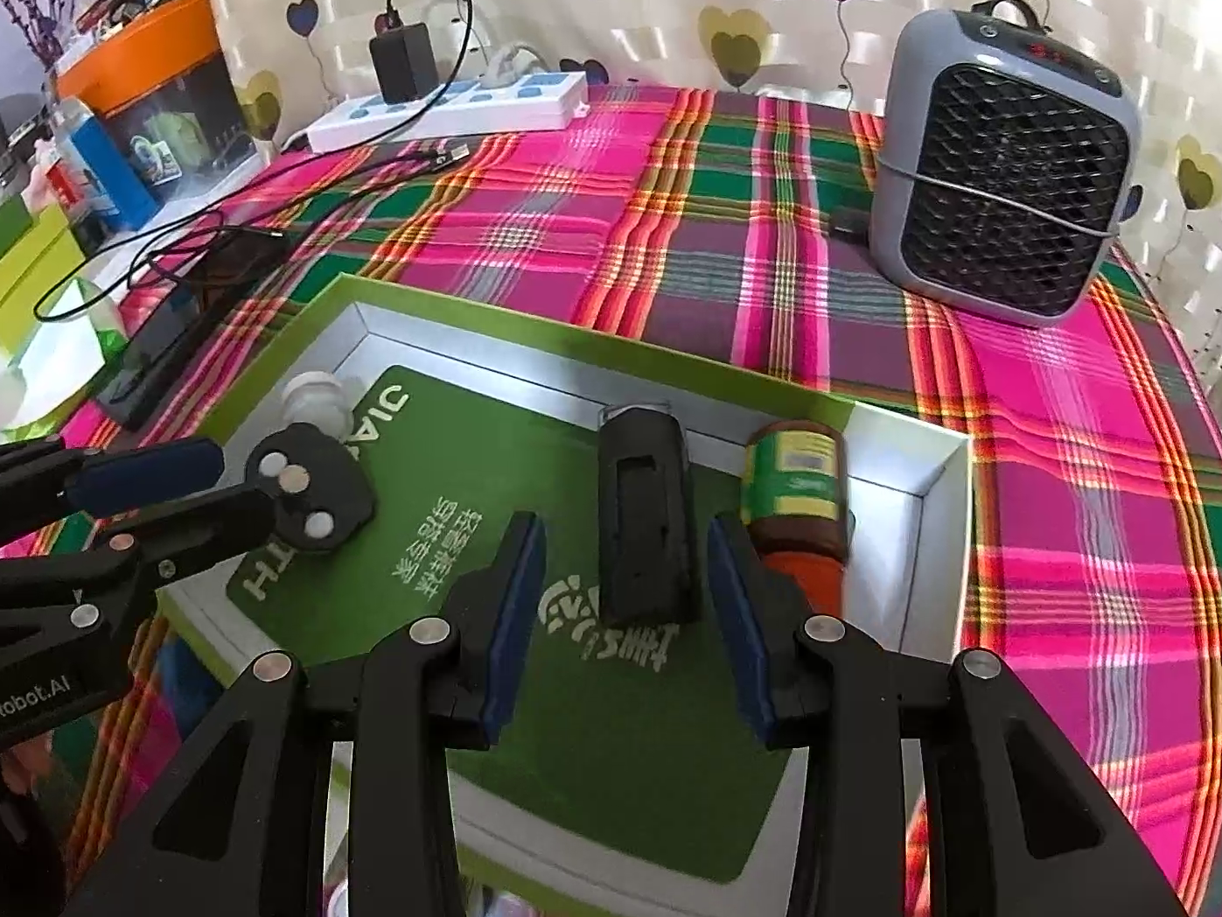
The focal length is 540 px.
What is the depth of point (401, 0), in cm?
38.6
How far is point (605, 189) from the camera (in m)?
0.297
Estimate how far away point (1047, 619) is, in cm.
12.2
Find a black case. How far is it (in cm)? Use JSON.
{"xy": [647, 516], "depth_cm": 14.0}
